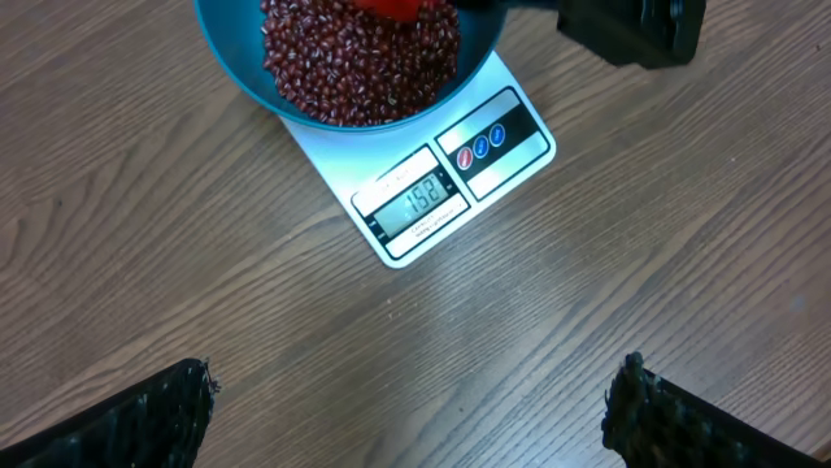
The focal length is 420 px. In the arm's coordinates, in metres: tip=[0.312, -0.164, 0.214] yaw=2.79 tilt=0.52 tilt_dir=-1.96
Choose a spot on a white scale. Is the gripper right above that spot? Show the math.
White scale: at (417, 176)
Going straight down, the gripper lands at: (410, 299)
Gap right in the image ~ 0.004 m
Gap up in the image ~ 0.088 m
Image right, in the arm's axes = (cos(yaw), sin(yaw)) = (cos(2.79), sin(2.79)) = (-0.939, 0.344)
Image up, in the arm's axes = (-sin(yaw), cos(yaw)) = (-0.344, -0.939)
Move = gap right * image right + gap up * image up = 0.004 * (-0.939, 0.344) + 0.088 * (-0.344, -0.939) = (-0.034, -0.081) m
Goal = tip + move = (0.312, -0.164) + (-0.034, -0.081) = (0.278, -0.245) m
Length of the move = sqrt((-0.034)**2 + (-0.081)**2) = 0.088 m
Lined up (within 0.02 m)? 0.088 >= 0.02, so no
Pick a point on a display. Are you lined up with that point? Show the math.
Display: at (410, 206)
Going straight down, the gripper lands at: (410, 299)
Gap right in the image ~ 0.000 m
Gap up in the image ~ 0.067 m
Image right, in the arm's axes = (cos(yaw), sin(yaw)) = (cos(2.79), sin(2.79)) = (-0.939, 0.344)
Image up, in the arm's axes = (-sin(yaw), cos(yaw)) = (-0.344, -0.939)
Move = gap right * image right + gap up * image up = 0.000 * (-0.939, 0.344) + 0.067 * (-0.344, -0.939) = (-0.023, -0.063) m
Goal = tip + move = (0.312, -0.164) + (-0.023, -0.063) = (0.289, -0.227) m
Length of the move = sqrt((-0.023)**2 + (-0.063)**2) = 0.067 m
Lined up (within 0.02 m)? 0.067 >= 0.02, so no
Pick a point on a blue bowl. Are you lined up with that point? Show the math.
Blue bowl: at (231, 18)
Going straight down, the gripper lands at: (410, 299)
Gap right in the image ~ -0.108 m
Gap up in the image ~ 0.168 m
Image right, in the arm's axes = (cos(yaw), sin(yaw)) = (cos(2.79), sin(2.79)) = (-0.939, 0.344)
Image up, in the arm's axes = (-sin(yaw), cos(yaw)) = (-0.344, -0.939)
Move = gap right * image right + gap up * image up = -0.108 * (-0.939, 0.344) + 0.168 * (-0.344, -0.939) = (0.044, -0.195) m
Goal = tip + move = (0.312, -0.164) + (0.044, -0.195) = (0.356, -0.359) m
Length of the move = sqrt(0.044**2 + (-0.195)**2) = 0.200 m
Lined up (within 0.02 m)? 0.200 >= 0.02, so no
